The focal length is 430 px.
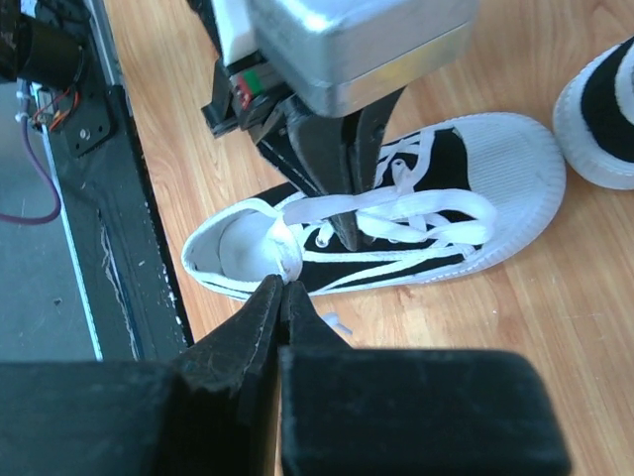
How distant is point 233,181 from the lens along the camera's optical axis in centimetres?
37.3

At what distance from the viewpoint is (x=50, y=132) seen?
0.48m

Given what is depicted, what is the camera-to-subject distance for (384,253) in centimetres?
25.9

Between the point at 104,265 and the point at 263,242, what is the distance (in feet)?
0.76

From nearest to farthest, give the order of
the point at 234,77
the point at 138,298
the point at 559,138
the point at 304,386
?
the point at 304,386 → the point at 234,77 → the point at 559,138 → the point at 138,298

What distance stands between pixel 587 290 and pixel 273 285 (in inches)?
8.56

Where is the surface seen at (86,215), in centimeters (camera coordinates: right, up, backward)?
(-25.1, 2.4, -45.2)

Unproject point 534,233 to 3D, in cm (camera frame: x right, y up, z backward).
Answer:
(12.6, 0.3, -25.0)

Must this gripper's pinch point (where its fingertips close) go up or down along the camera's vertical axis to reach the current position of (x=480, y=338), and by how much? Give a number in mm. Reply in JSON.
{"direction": "down", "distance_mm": 50}

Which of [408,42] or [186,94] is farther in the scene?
[186,94]

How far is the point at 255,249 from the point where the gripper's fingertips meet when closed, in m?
0.16

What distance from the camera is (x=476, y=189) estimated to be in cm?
25.0

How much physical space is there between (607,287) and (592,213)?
0.145ft

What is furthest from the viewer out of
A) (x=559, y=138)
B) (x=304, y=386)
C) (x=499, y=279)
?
(x=499, y=279)

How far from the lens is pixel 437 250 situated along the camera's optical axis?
10.08 inches

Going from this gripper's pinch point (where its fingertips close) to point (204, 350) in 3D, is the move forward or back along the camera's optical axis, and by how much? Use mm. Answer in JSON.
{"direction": "back", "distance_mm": 64}

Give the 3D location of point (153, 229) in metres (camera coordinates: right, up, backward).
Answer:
(-0.163, 0.008, -0.414)

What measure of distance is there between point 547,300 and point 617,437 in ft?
0.28

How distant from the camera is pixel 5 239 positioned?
1.713ft

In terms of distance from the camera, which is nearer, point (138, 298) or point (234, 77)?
point (234, 77)

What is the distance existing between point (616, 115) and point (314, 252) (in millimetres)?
165

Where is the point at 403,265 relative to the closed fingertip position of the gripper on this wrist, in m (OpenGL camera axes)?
(0.065, 0.000, -0.115)

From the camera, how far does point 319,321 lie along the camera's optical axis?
0.333 feet

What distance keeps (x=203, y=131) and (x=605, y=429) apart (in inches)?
14.61

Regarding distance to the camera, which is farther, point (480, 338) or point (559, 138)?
point (480, 338)

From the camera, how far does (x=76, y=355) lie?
46.3 centimetres

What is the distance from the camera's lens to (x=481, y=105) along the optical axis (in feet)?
0.94
